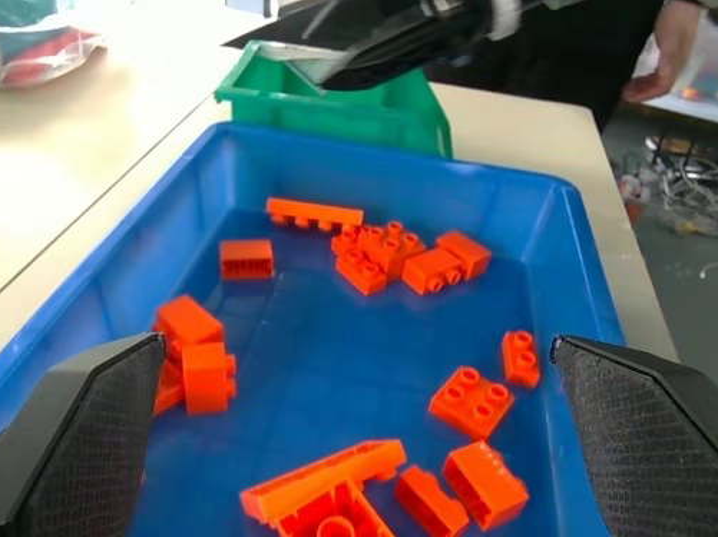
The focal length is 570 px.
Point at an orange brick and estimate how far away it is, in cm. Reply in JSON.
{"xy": [490, 493], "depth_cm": 21.5}
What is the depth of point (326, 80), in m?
0.350
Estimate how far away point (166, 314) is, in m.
0.254
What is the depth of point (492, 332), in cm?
30.4
